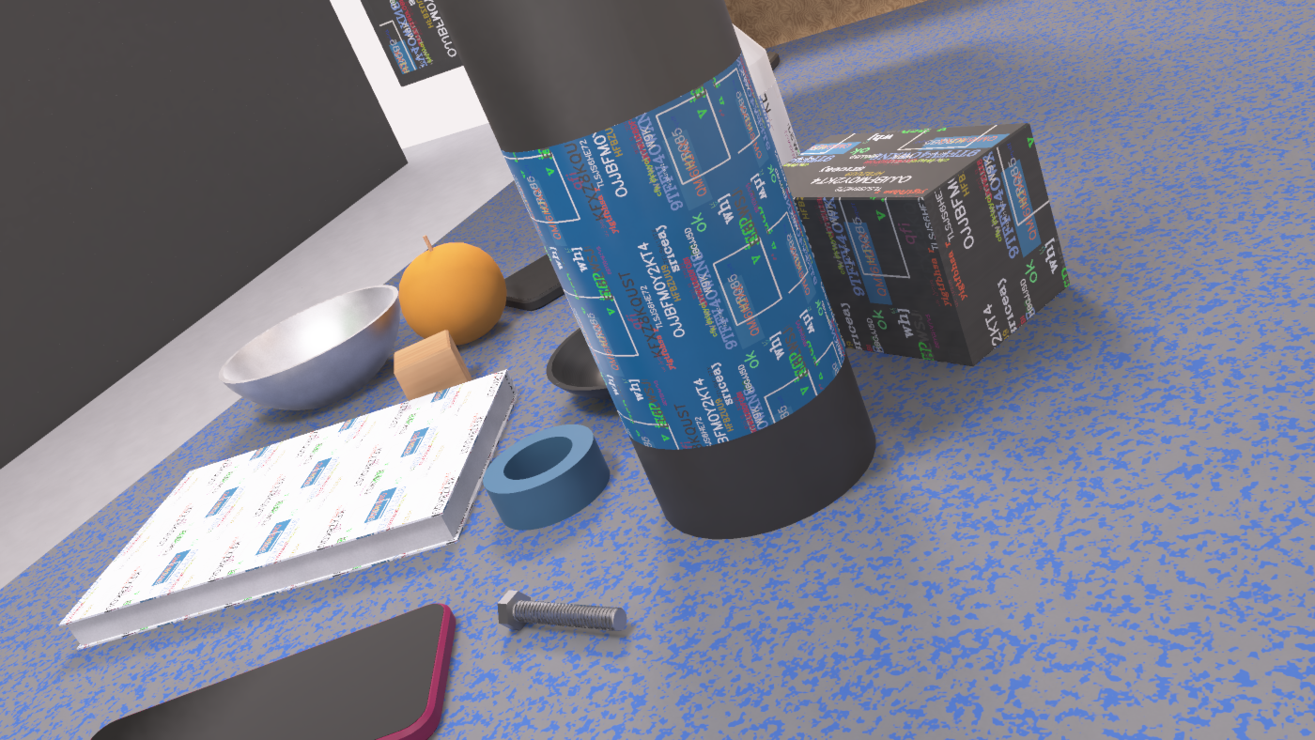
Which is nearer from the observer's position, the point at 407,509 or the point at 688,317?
the point at 688,317

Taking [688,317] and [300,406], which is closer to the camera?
[688,317]

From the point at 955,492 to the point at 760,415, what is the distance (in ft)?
0.233

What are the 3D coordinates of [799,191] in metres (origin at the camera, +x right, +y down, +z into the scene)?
(0.061, -0.077, 0.494)

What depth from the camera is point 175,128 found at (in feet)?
14.782

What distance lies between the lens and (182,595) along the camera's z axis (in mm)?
522

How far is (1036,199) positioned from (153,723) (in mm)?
403

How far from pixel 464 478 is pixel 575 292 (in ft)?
0.532

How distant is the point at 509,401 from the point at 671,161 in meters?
0.273

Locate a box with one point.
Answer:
[930, 237]

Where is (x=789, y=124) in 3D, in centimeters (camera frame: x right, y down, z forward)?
(7.0, -13.1, 61.4)

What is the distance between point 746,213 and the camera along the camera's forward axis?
373 millimetres

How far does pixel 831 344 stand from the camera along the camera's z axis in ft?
1.343

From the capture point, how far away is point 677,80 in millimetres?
352

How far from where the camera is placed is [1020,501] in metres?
0.374

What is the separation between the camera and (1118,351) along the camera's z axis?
1.415 feet

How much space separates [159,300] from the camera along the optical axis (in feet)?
14.050
